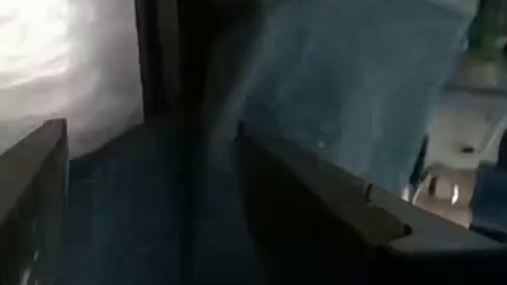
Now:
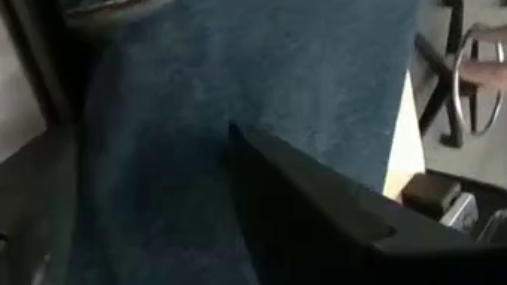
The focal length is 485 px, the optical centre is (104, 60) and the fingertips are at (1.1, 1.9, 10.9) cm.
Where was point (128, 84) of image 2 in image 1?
[249, 52]
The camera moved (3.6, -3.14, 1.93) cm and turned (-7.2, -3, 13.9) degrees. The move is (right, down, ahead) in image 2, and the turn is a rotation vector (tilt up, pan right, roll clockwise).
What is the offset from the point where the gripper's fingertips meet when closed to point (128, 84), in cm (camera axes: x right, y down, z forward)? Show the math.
Match in image 1: (249, 52)
Lens distortion: small
With the camera's turn undone = (249, 52) rotated by (7.2, 3, -13.9) degrees = (265, -49)
Parallax in x = 265 - 128 = 137 px
Pixels from centre = 265 - 104 = 161 px
Depth = (focal length · move right - pixels from centre · move ahead) / parallax = (485 · 3.6 - 161 · 1.93) / 137 = (1746 - 310.73) / 137 = 1435.27 / 137 = 10.5 cm
Right of the camera = (x - centre x) · depth / focal length = (128 - 104) · 10.5 / 485 = 0.5 cm
Down from the camera = (y - centre y) · depth / focal length = (84 - 60) · 10.5 / 485 = 0.5 cm
Offset = (right, down, depth) - fingertips = (0.5, 0.5, 10.5) - (1.1, 1.9, 10.9) = (-0.6, -1.4, -0.4) cm
If I closed now, would that point be between the fingertips? maybe
